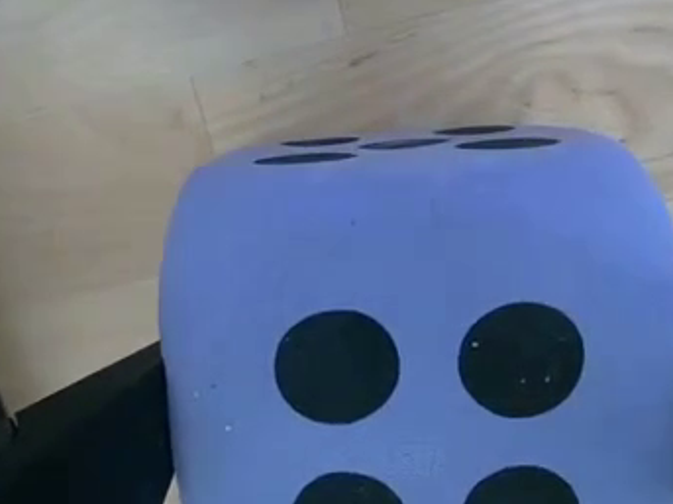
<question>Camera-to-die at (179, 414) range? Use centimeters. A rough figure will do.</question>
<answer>Around 9 centimeters.</answer>
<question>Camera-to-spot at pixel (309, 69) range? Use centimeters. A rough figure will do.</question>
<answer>Around 15 centimeters.</answer>
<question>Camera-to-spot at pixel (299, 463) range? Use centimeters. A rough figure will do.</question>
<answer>Around 9 centimeters.</answer>
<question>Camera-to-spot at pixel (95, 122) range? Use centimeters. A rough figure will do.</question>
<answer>Around 16 centimeters.</answer>
